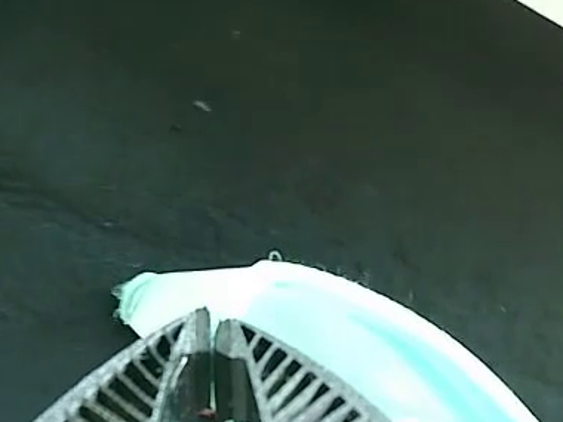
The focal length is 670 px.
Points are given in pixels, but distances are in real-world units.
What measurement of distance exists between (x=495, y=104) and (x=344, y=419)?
383 mm

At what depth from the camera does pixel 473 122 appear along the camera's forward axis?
17.06 inches

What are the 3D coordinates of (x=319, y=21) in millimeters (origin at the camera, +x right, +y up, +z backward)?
(27, 136, -493)

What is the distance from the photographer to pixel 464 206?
39.9cm

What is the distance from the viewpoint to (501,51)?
466mm

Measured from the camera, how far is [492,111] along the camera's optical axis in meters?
0.438

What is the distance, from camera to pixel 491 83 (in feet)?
1.478

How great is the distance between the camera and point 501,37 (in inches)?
18.63

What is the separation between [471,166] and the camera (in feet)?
1.361

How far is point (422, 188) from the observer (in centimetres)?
40.6

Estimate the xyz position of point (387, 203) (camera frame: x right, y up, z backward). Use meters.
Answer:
(0.063, 0.004, -0.402)

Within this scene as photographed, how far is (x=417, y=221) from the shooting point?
39.4 cm

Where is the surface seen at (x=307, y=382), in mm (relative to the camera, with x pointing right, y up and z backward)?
(4, -27, -106)
